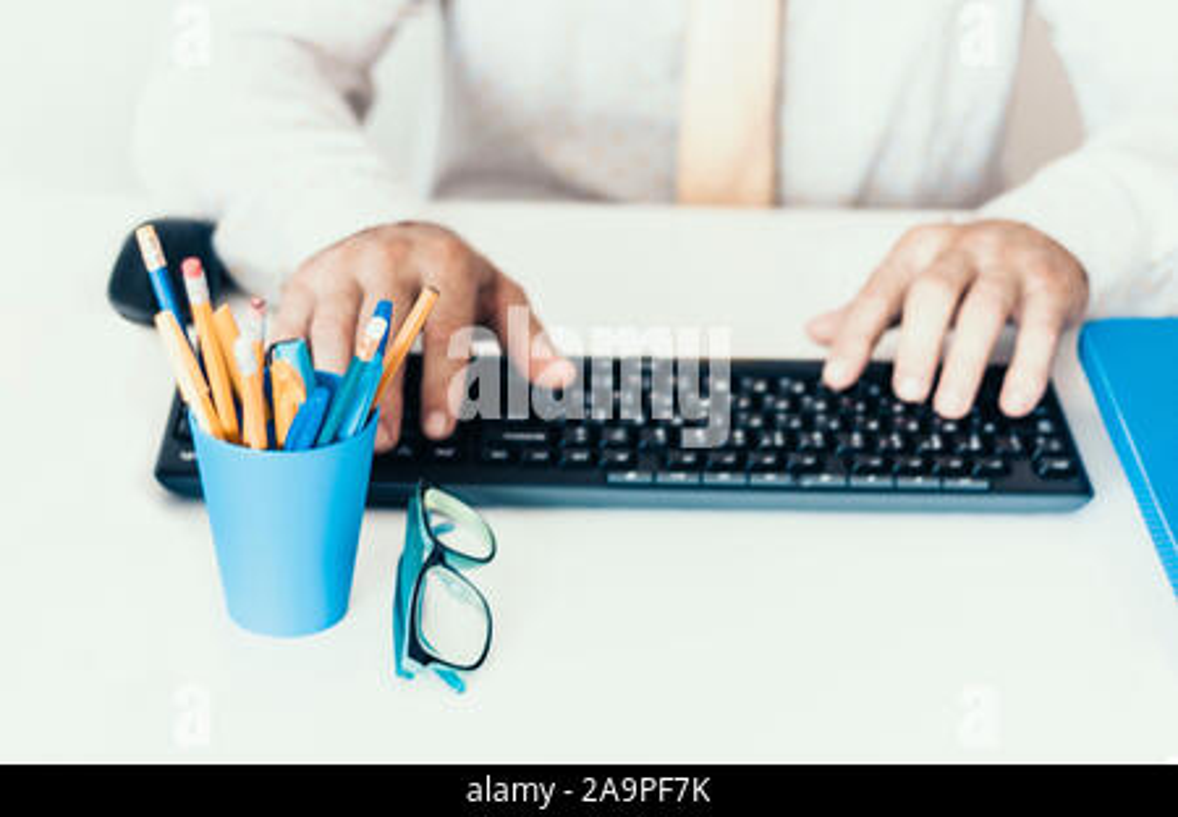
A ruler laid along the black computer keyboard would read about 46.4 cm.
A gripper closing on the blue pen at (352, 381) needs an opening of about 0.9 cm.
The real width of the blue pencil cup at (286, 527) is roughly 6.6 cm.
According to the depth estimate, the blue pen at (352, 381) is 80.9 cm from the camera.
